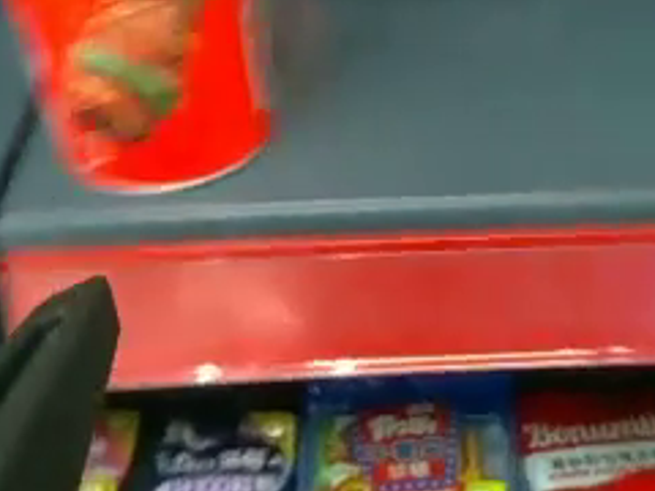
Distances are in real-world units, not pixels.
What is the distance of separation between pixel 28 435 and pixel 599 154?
0.687 feet

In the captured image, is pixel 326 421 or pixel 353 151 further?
pixel 326 421

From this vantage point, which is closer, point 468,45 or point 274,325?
point 274,325

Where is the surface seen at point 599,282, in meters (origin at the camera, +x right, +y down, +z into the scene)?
(0.076, 0.010, 0.246)

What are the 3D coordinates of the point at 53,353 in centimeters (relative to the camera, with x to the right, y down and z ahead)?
(-3.3, 1.3, 11.1)

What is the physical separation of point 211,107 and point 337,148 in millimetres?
41

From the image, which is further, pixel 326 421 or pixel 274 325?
pixel 326 421

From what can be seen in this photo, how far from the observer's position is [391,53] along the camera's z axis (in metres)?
0.324

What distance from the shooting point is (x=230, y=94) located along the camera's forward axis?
25.9 cm

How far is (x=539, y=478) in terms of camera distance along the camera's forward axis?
617 mm

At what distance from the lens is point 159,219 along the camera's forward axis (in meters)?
0.257

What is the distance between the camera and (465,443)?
63.7cm

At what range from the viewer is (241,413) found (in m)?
0.691

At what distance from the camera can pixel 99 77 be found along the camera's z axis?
0.248 meters

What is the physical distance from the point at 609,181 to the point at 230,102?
11.0 cm

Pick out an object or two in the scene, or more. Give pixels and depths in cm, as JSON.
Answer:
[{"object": "red can", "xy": [143, 12], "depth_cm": 23.6}]

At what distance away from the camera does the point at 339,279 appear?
0.814 ft

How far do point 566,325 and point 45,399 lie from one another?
0.579 ft
